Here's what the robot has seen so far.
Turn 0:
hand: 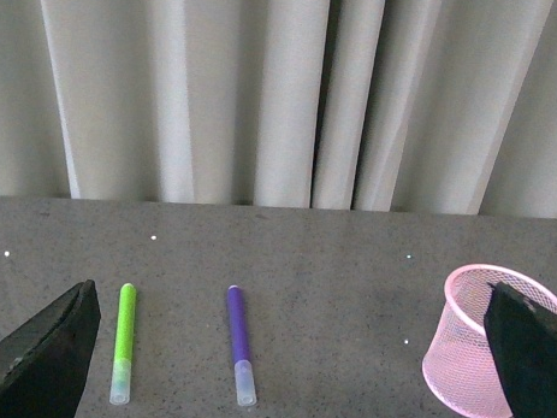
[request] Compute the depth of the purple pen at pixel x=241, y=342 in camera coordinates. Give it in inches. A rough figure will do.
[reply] 17
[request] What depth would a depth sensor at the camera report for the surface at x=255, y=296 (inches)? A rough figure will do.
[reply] 20
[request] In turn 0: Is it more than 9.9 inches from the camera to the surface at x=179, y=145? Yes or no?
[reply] yes
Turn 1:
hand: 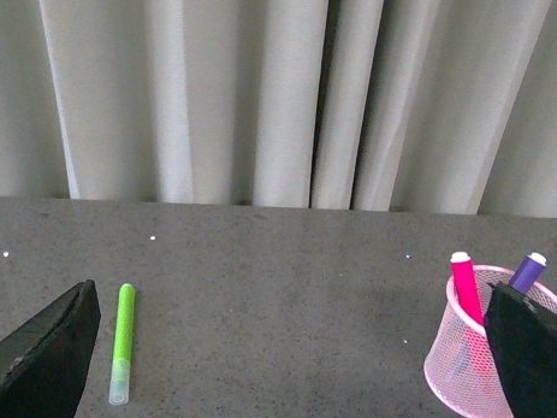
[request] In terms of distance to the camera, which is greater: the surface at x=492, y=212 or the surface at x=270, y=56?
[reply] surface at x=492, y=212
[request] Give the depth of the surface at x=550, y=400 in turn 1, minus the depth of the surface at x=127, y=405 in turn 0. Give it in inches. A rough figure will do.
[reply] -12
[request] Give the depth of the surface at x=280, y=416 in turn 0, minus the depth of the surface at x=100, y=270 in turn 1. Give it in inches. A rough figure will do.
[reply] -5
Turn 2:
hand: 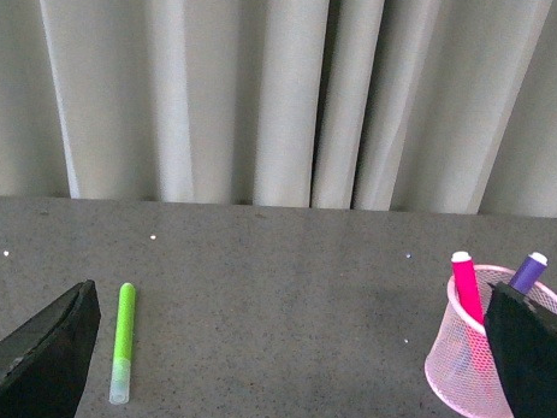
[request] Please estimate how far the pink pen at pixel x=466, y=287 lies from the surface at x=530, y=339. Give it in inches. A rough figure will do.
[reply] 12
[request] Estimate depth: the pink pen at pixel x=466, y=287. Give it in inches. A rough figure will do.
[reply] 15
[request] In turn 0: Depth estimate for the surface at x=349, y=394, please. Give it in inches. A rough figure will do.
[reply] 16
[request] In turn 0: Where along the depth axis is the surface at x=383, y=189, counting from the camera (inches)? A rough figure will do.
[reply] 26
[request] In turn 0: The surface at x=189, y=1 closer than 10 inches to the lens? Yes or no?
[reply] no
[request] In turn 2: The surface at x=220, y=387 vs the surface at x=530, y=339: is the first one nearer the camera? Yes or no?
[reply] no
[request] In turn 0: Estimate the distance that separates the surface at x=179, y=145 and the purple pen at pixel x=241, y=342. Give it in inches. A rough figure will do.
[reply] 11
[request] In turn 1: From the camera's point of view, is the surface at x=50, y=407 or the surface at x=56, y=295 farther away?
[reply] surface at x=56, y=295
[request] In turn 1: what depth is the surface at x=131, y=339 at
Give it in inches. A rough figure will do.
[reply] 17
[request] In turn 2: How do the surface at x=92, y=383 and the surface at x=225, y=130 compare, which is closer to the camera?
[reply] surface at x=92, y=383
